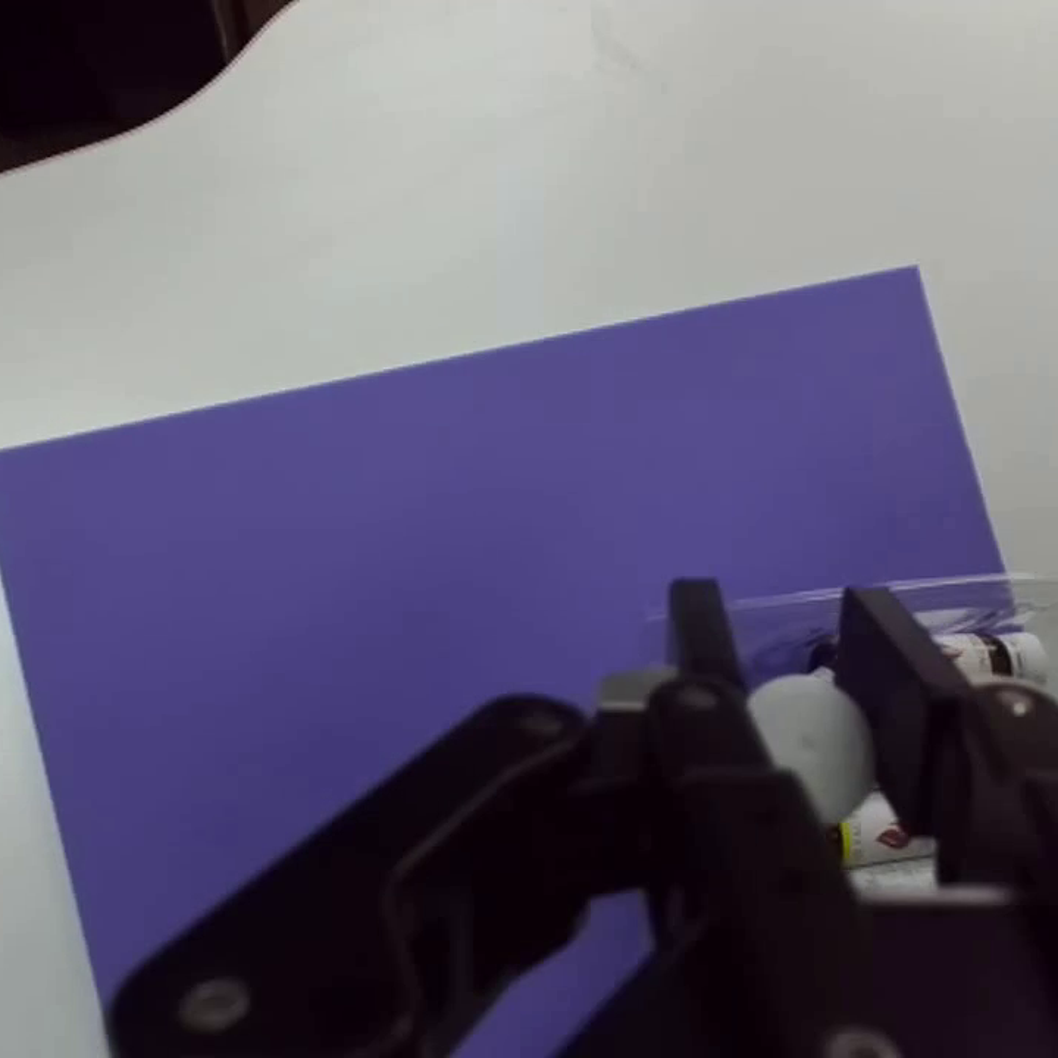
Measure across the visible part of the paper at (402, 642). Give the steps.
Physical span ≈ 32.9 cm
Edge pixels: (37, 728), (983, 506)
Span in pixels = √((983 - 37)² + (728 - 506)²) = 972 px
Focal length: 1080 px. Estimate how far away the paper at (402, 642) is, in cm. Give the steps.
Depth = focal length · physical span / span in pixels = 1080 · 32.9 / 972 = 36.6 cm
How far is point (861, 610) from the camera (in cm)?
16.2
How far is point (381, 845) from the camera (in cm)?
9.9
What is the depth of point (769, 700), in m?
0.160
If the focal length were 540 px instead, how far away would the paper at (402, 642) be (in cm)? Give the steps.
Depth = focal length · physical span / span in pixels = 540 · 32.9 / 972 = 18.3 cm
